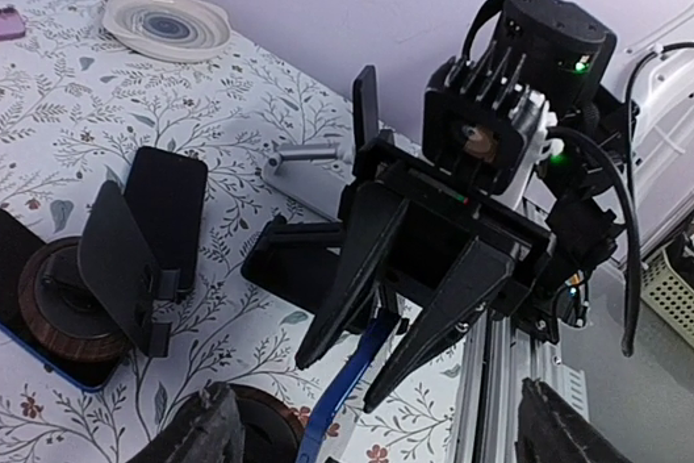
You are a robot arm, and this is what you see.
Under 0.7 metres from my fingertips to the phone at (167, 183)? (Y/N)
Y.
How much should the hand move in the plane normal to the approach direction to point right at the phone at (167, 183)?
0.182 metres left; 0.068 metres down.
